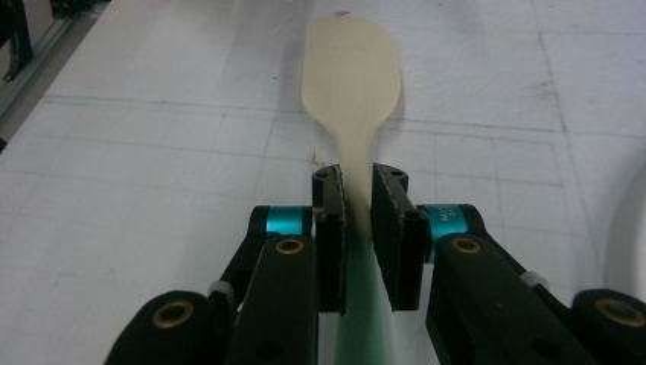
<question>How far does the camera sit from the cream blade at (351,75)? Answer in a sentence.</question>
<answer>From the viewpoint of this photo, the cream blade at (351,75) is 14.6 centimetres away.</answer>
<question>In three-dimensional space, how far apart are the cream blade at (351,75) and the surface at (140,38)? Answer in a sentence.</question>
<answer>The Euclidean distance from the cream blade at (351,75) to the surface at (140,38) measures 12.2 centimetres.</answer>
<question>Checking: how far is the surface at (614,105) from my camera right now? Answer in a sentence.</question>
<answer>The distance from the camera to the surface at (614,105) comes out to 14.3 centimetres.</answer>
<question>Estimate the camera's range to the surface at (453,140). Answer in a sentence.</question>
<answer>The surface at (453,140) has a depth from the camera of 13.9 centimetres.</answer>
